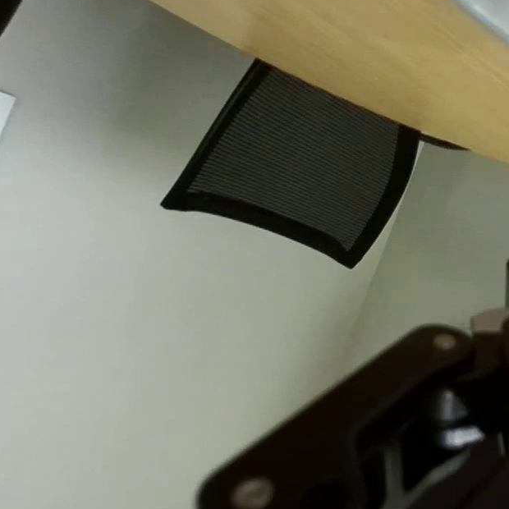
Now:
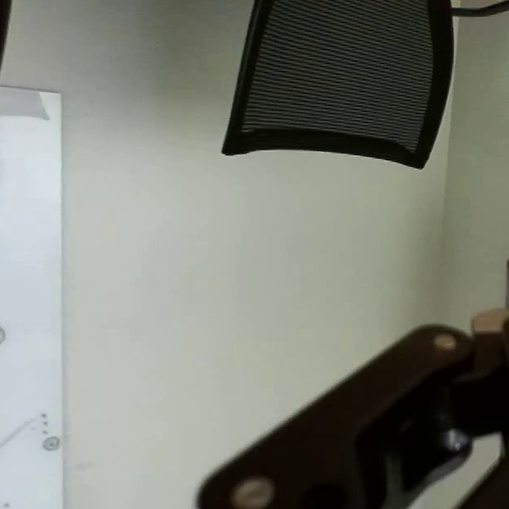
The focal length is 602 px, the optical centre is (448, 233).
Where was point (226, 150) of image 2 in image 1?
[165, 203]
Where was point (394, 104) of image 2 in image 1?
[341, 206]
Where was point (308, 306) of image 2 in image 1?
[191, 375]
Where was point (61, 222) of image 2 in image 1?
out of view
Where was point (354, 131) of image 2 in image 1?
[295, 220]
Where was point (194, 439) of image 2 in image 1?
[14, 491]
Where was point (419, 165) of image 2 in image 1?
[350, 264]
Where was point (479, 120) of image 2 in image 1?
[417, 238]
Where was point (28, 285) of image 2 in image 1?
out of view
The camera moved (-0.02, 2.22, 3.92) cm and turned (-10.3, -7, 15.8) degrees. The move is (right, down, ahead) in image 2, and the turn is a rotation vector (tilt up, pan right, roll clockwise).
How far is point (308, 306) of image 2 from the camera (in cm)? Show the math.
Same point in image 1: (191, 375)
Lens distortion: small
Corrected for the turn = (191, 375) rotated by (10.3, 7, -15.8) degrees = (310, 312)
Shift in y = 312 − 306 = 6 px, too small to triangulate
Estimated depth ≈ 181.9 cm
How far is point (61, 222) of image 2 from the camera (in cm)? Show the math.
Same point in image 1: out of view, so can't triangulate
Estimated depth ≈ 133.3 cm
